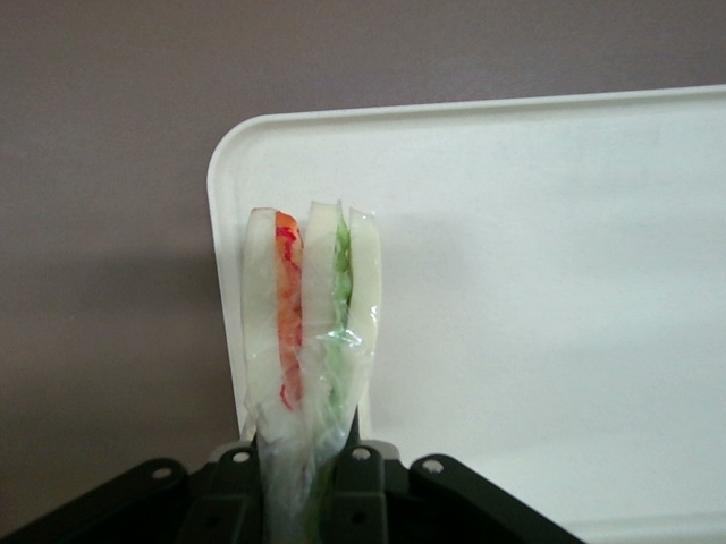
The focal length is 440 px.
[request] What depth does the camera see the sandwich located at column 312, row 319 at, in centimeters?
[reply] 15
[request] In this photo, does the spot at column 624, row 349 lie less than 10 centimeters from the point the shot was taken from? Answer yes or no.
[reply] No
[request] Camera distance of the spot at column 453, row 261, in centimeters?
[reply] 24
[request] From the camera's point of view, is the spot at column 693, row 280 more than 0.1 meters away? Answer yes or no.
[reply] Yes
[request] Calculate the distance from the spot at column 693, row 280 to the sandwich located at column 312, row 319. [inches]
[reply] 9
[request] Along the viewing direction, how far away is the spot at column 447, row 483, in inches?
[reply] 4
